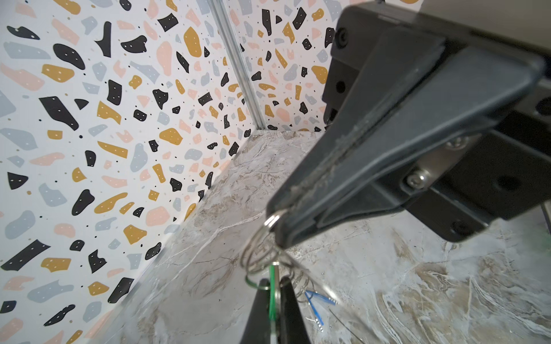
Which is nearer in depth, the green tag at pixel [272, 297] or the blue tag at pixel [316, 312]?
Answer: green tag
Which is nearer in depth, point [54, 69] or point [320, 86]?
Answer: point [54, 69]
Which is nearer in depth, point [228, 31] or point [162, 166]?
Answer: point [162, 166]
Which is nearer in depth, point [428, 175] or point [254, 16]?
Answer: point [428, 175]
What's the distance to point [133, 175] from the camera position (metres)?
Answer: 0.464
